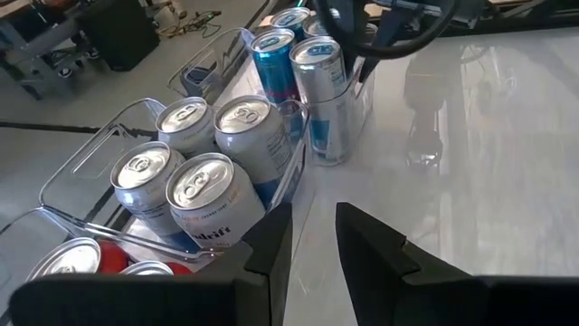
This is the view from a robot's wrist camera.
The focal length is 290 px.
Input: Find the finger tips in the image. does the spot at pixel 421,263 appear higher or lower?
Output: lower
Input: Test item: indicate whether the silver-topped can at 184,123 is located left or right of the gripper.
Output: left
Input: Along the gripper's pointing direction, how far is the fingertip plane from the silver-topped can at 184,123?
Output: around 17.8 cm
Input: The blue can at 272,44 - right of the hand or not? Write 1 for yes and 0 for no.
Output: 0
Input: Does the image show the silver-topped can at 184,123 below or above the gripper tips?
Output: above
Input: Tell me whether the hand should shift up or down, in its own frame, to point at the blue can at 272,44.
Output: up
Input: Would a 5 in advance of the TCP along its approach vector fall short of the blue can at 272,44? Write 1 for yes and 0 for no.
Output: 1
